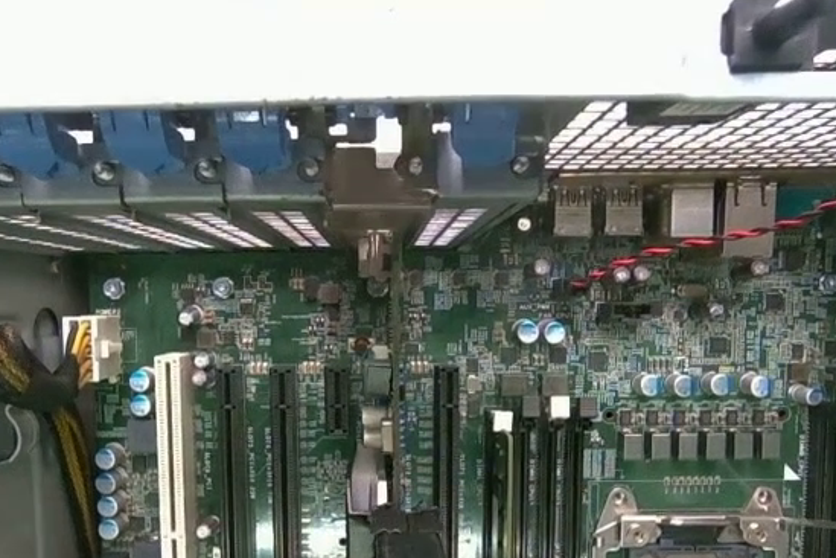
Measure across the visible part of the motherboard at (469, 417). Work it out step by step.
Real span ≈ 27.7 cm
Edge pixels: (98, 399), (828, 436)
Span in pixels = √((828 - 98)² + (436 - 399)²) = 731 px
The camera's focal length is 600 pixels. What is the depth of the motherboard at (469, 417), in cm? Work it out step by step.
Distance from the camera = focal length × real span / span in pixels = 600 × 27.7 / 731 = 22.7 cm
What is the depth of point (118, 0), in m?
0.075
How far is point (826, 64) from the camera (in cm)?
7.6
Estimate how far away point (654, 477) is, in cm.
22.8
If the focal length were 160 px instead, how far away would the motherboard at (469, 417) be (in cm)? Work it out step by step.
Distance from the camera = focal length × real span / span in pixels = 160 × 27.7 / 731 = 6.1 cm
